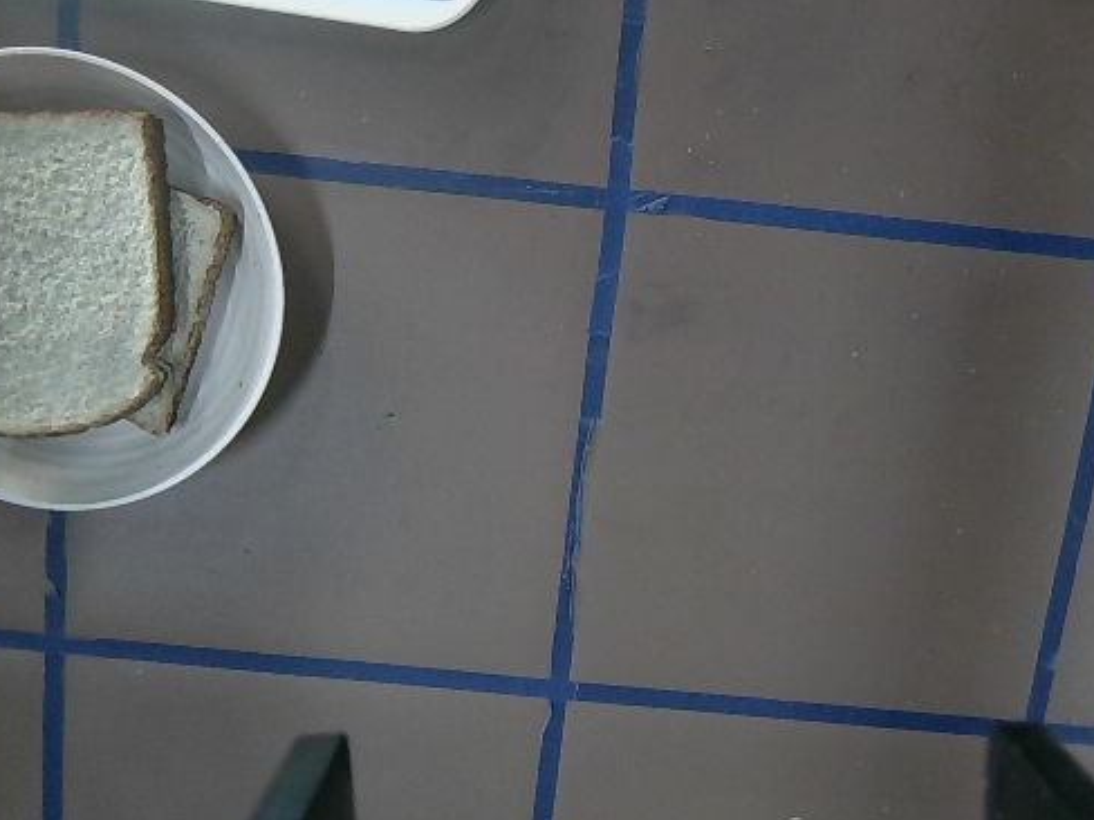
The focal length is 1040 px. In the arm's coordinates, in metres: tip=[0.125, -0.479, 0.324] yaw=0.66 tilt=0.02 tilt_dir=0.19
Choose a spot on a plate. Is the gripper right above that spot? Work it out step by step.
Plate: at (115, 464)
Going straight down, the gripper lands at: (600, 416)
Gap right in the image ≈ -0.220 m
Gap up in the image ≈ -0.014 m
Image right, in the arm's axes = (cos(yaw), sin(yaw)) = (cos(0.66), sin(0.66)) = (0.790, 0.613)
Image up, in the arm's axes = (-sin(yaw), cos(yaw)) = (-0.613, 0.790)
Move = gap right × image right + gap up × image up = -0.220 × (0.790, 0.613) + (-0.014) × (-0.613, 0.790) = (-0.165, -0.146) m
Target = tip + move = (0.125, -0.479) + (-0.165, -0.146) = (-0.040, -0.625) m
Length of the move = √((-0.165)² + (-0.146)²) = 0.220 m
Lined up (within 0.02 m)? 0.220 ≥ 0.02, so no
